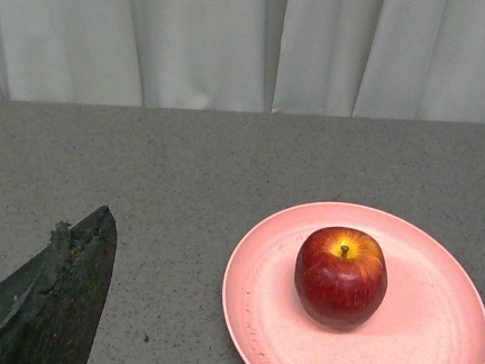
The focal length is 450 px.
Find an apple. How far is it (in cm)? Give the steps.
Pixel: (339, 276)
Edge pixels: (341, 227), (341, 325)
Size in the image = 325 - 227 = 98 px
Actual size ~ 7.8 cm
Depth = focal length * actual size / size in the image = 450 * 7.8 / 98 = 35.8 cm
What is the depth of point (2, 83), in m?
0.70
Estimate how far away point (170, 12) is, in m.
0.62
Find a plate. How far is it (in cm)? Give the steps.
Pixel: (426, 335)
Edge pixels: (222, 302), (482, 302)
Size in the image = 482 - 222 = 260 px
Actual size ~ 22.6 cm
Depth = focal length * actual size / size in the image = 450 * 22.6 / 260 = 39.1 cm
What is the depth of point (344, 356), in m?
0.36
